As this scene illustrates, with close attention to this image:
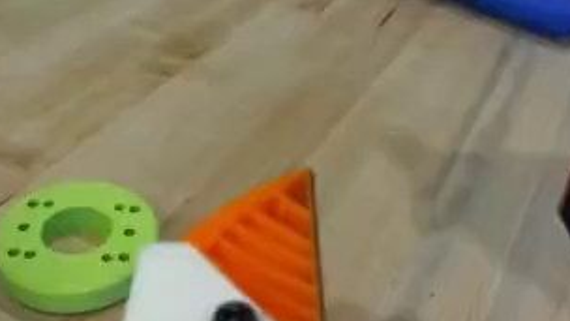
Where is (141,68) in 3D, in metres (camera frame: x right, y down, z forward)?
(-0.115, -0.074, 0.547)

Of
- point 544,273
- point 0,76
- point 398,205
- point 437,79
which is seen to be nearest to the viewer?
point 544,273

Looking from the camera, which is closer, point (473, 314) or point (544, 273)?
point (473, 314)

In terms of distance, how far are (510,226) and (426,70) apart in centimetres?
19.2

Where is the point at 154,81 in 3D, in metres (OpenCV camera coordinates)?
(-0.102, -0.062, 0.533)

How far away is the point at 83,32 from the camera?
1.923ft

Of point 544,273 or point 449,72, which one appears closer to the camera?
point 544,273

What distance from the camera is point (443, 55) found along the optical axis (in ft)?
1.992

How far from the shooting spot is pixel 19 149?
1.486ft

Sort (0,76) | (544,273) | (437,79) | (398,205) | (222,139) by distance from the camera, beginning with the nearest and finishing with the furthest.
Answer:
(544,273), (398,205), (222,139), (0,76), (437,79)

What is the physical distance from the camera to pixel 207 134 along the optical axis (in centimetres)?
48.5

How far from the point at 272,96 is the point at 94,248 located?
200mm

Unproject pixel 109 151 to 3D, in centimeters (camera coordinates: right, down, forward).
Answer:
(-11.9, -0.6, 45.9)

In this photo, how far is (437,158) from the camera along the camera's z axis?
1.593 ft

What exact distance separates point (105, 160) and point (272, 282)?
13.60 inches

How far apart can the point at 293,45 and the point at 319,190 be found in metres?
0.195

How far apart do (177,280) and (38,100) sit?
414 millimetres

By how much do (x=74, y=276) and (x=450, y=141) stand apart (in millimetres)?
286

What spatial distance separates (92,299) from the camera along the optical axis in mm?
345

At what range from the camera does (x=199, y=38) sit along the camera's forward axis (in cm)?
59.5

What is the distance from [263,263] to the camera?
0.433 feet

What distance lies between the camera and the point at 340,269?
0.391 m

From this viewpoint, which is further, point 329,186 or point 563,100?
point 563,100
